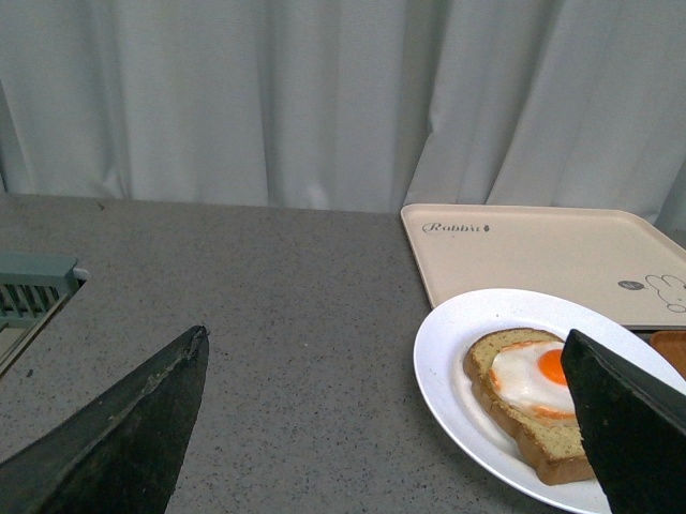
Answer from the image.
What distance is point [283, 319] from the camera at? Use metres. about 0.442 metres
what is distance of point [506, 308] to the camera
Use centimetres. about 43.7 centimetres
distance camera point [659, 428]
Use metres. about 0.071 metres
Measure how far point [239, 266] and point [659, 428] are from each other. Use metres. about 0.481 metres
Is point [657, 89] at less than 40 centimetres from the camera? no
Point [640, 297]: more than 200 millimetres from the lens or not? yes
